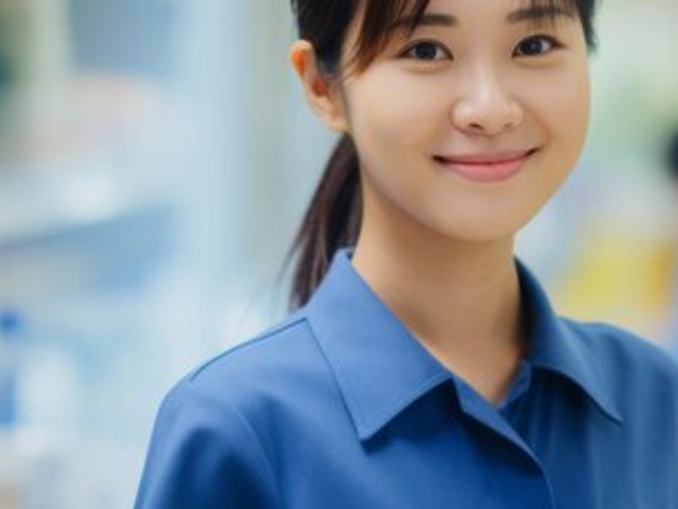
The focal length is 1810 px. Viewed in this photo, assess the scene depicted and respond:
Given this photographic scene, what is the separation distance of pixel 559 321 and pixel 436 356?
5.1 inches

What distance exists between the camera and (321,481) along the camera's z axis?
4.72 ft

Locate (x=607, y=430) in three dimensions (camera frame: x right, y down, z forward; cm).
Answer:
(23, 15, 157)

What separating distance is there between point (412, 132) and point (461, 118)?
0.14ft

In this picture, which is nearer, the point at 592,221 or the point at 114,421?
the point at 114,421

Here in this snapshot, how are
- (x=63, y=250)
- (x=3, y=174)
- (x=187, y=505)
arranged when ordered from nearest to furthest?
(x=187, y=505) → (x=3, y=174) → (x=63, y=250)

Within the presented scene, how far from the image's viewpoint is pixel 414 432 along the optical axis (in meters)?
1.49

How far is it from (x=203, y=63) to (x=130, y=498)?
159 centimetres

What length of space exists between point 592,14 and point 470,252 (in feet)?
0.78

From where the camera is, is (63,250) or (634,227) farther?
(634,227)

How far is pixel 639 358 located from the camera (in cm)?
166

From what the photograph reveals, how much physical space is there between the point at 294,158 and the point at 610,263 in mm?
5722

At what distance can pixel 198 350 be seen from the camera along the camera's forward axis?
4143 millimetres

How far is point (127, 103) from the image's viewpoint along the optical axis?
4080 mm

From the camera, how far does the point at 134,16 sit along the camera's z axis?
14.4 ft

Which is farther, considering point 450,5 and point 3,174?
point 3,174

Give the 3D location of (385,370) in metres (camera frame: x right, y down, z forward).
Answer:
(0.04, 0.10, 1.49)

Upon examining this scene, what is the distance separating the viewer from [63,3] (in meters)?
3.87

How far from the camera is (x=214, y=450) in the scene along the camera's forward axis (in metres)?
1.42

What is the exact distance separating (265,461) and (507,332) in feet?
0.94

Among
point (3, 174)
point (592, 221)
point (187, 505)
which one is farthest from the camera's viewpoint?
point (592, 221)

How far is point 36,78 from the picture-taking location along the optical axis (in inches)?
139

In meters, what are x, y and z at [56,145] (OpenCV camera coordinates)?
(-0.57, -0.22, 3.64)
